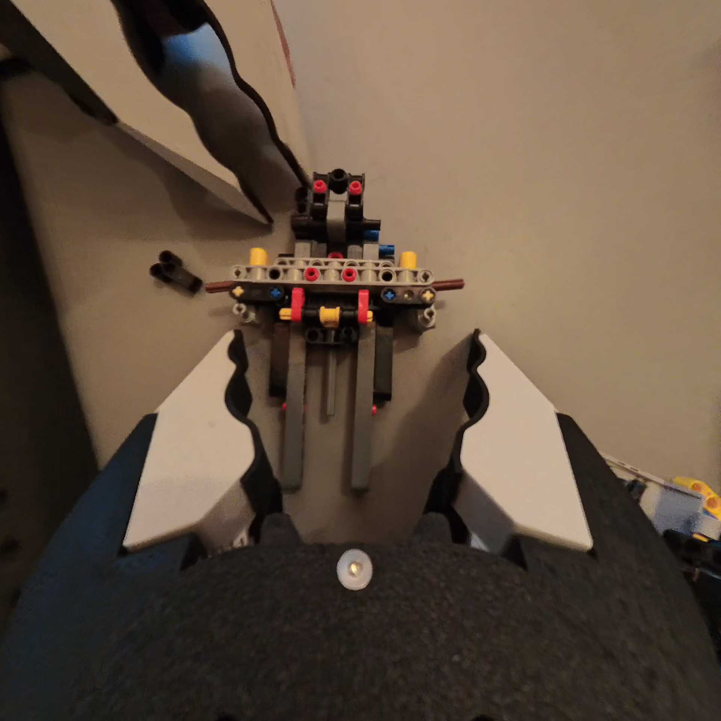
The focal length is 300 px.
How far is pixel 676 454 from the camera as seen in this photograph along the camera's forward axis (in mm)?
138

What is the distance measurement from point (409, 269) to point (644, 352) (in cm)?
12.0

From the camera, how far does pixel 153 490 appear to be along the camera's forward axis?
6.6cm

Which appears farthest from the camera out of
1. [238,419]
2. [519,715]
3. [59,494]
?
[59,494]

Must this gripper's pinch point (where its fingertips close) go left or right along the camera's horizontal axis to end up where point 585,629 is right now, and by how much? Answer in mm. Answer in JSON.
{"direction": "right", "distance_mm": 33}

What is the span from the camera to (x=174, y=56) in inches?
6.93

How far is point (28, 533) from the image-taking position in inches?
5.06

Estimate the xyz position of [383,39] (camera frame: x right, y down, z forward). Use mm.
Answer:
(13, -182, 171)

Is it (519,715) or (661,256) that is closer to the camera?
(519,715)

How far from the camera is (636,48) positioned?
162 mm

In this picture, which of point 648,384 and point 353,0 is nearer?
point 648,384

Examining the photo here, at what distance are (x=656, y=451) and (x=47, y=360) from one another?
29.3cm

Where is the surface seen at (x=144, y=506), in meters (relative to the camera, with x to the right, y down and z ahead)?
(-0.045, 0.030, 0.063)

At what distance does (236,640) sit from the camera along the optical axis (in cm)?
4.2

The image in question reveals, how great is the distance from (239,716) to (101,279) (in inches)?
7.75

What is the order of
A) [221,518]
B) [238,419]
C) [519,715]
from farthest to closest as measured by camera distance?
[238,419] > [221,518] > [519,715]

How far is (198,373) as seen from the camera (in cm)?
10.1

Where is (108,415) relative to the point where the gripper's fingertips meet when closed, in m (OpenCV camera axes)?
(-0.127, 0.043, 0.001)

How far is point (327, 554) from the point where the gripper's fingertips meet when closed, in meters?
0.112

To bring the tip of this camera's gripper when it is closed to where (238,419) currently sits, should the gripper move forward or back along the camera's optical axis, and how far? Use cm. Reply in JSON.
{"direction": "back", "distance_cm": 6.6}

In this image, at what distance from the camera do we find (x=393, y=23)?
0.563 ft

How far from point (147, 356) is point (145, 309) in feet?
0.082

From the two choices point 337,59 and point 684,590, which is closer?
point 684,590

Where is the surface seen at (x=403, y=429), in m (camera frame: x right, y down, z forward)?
(0.021, 0.033, 0.146)

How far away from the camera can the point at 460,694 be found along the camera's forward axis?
0.038m

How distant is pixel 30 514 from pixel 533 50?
33.5 centimetres

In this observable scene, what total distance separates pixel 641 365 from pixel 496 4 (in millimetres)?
211
